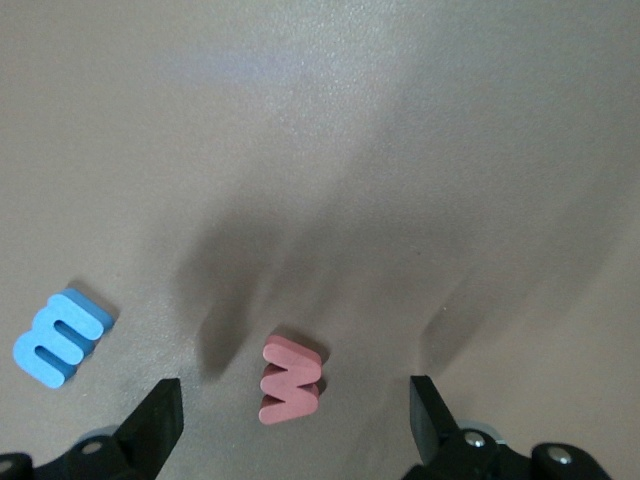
Q: What is the distance between the camera and the spot at pixel (x=26, y=173)?
A. 14.7 centimeters B. 3.7 centimeters C. 5.8 centimeters D. 9.3 centimeters
A: A
Q: Tell me how far into the scene the spot at pixel (x=272, y=33) sits, measured from the camera.
A. 3.4 centimeters B. 8.7 centimeters C. 5.5 centimeters D. 13.8 centimeters
A: D
Q: How far does the camera sit from the spot at pixel (x=341, y=436)?
A. 16.7 centimeters B. 25.6 centimeters C. 7.2 centimeters D. 11.0 centimeters
A: A
